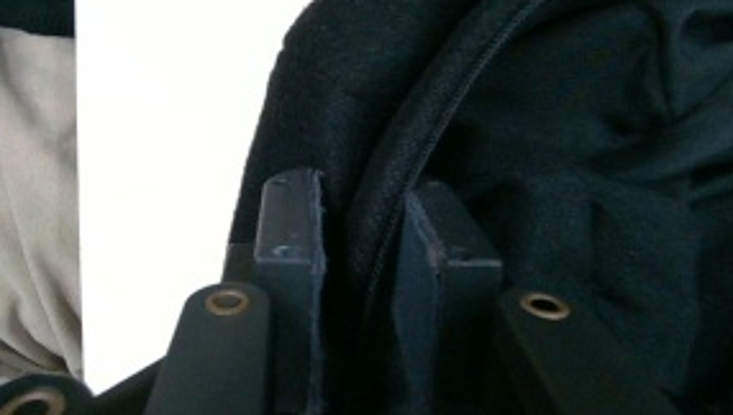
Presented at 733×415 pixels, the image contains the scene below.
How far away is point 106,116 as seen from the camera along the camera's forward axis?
0.446ft

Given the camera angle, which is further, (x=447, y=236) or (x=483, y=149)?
(x=483, y=149)

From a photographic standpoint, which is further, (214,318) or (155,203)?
(155,203)

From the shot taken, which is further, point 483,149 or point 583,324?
point 483,149

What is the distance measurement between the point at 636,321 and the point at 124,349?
0.119 meters

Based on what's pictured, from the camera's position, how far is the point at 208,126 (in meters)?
0.141

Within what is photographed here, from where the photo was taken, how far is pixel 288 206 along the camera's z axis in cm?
8.5

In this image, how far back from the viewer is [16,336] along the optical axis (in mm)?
228

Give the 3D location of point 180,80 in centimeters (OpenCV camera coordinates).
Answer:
(-4.9, -3.3, 14.0)

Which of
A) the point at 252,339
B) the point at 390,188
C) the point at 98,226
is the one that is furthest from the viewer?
the point at 98,226

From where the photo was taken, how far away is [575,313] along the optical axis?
70mm

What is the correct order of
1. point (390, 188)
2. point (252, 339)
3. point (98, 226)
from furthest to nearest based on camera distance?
1. point (98, 226)
2. point (390, 188)
3. point (252, 339)

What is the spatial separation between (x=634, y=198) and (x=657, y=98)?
2.6cm

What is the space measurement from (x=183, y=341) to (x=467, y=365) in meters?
0.038

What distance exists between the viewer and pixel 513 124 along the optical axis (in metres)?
0.140

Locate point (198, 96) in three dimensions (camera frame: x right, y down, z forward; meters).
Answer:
(-0.044, -0.029, 0.141)

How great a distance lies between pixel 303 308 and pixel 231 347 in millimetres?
15

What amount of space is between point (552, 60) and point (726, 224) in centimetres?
6.3

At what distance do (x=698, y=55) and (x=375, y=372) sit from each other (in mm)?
110

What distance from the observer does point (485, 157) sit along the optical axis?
0.134 meters

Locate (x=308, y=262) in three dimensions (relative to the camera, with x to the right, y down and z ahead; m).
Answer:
(-0.008, 0.007, 0.072)

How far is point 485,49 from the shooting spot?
0.296 ft

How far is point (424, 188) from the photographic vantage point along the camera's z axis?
9.1cm
